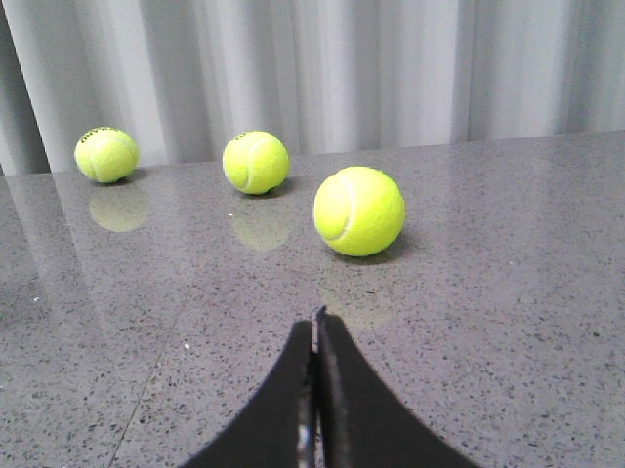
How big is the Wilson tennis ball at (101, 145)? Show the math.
Physical size ≈ 6.2 cm
Endpoints: (93, 128), (118, 178)
Size in pixels = √((118 - 93)² + (178 - 128)²) = 56 px
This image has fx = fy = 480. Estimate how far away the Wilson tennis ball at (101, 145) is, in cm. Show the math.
Distance from the camera = focal length × physical size / size in pixels = 480 × 6.2 / 56 = 53.1 cm
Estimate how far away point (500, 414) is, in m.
0.216
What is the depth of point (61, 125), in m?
0.645
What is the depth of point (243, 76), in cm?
62.3
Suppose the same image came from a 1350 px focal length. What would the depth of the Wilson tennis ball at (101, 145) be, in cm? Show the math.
Distance from the camera = focal length × physical size / size in pixels = 1350 × 6.2 / 56 = 149.5 cm
